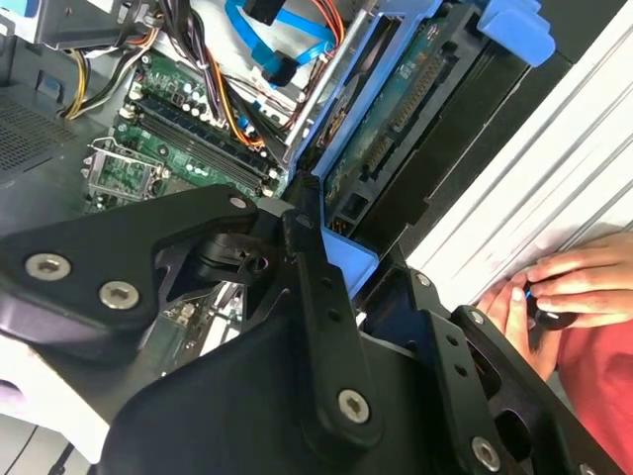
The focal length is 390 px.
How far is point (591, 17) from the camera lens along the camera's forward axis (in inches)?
7.26

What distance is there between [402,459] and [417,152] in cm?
8.2

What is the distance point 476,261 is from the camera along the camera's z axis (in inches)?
18.12

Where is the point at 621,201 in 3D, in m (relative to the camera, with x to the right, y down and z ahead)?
(0.328, -0.037, 0.414)

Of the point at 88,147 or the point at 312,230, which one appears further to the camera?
the point at 88,147

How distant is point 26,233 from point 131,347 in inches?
1.08

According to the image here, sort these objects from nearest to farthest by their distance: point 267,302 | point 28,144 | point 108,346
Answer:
1. point 108,346
2. point 267,302
3. point 28,144

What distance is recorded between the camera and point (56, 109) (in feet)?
1.231

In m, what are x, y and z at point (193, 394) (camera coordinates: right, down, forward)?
(-0.019, 0.024, 0.060)

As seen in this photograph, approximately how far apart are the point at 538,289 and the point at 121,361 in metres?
0.456

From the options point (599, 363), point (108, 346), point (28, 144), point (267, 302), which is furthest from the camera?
point (599, 363)

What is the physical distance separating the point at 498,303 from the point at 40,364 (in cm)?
46.5

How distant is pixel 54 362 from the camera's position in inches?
2.40

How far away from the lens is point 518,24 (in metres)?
0.094

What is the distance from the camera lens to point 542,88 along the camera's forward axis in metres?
0.200

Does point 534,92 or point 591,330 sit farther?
point 591,330

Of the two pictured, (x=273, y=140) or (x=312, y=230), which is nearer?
(x=312, y=230)

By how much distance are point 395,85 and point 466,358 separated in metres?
0.083

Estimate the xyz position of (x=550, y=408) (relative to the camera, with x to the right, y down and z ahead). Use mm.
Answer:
(56, 41, 91)

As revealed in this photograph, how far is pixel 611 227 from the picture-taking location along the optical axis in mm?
429

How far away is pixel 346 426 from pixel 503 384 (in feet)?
0.206

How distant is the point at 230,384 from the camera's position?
0.064 metres

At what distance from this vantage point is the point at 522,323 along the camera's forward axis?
0.426 metres
